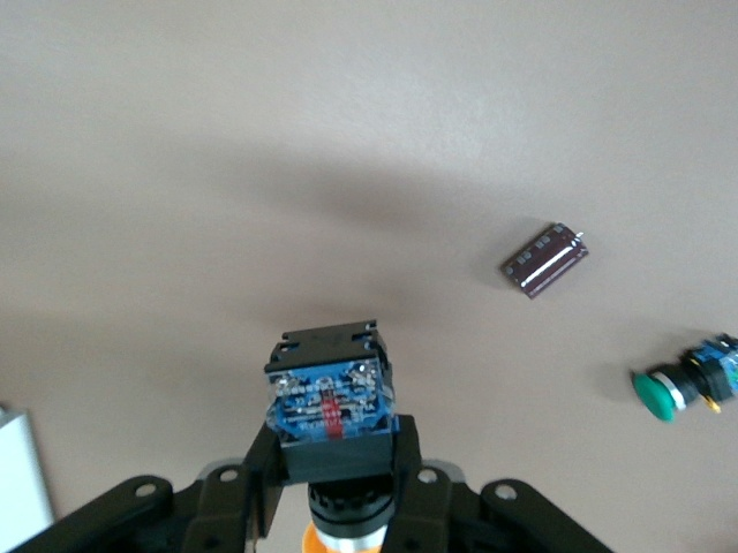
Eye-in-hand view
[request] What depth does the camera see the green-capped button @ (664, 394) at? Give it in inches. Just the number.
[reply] 13.0
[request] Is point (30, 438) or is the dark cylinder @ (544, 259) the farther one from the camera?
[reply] point (30, 438)
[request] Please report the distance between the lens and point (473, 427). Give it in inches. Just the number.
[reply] 14.6
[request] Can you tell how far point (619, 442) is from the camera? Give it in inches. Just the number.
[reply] 14.6
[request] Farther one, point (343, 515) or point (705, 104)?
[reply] point (705, 104)
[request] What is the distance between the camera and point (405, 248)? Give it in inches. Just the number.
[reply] 13.1
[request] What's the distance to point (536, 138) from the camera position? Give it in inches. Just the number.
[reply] 12.1
